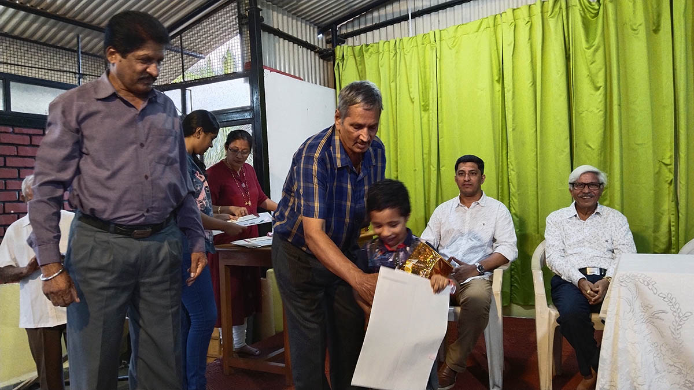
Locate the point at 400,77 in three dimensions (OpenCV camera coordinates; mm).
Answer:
(462, -1019, 4211)

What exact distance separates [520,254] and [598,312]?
1213mm

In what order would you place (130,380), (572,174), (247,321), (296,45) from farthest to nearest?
(296,45) > (247,321) > (572,174) > (130,380)

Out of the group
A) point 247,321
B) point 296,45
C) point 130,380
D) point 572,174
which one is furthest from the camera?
point 296,45

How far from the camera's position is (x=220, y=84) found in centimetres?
394

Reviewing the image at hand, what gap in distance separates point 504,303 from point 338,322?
2.48m

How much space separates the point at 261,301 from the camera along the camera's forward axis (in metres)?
3.43

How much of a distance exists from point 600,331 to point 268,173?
2675 mm

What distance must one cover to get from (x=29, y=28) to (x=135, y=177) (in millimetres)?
2567

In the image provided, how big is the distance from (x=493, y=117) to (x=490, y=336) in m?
1.85

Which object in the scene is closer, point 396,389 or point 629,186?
point 396,389

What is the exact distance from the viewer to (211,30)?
400cm

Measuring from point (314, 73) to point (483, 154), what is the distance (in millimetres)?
1833

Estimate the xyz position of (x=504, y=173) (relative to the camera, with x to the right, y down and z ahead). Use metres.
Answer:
(1.21, -0.17, 3.77)

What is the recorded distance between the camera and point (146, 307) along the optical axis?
5.05ft

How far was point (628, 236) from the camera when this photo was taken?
270cm

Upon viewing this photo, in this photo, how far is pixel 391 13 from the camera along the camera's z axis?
4410mm

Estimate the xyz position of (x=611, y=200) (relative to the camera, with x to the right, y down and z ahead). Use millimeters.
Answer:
(1817, 36, 3348)

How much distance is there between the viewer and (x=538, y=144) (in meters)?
3.55

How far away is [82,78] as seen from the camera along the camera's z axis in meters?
3.61

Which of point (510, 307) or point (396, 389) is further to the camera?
point (510, 307)

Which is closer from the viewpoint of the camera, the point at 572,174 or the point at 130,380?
the point at 130,380

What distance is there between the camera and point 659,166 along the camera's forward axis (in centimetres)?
322
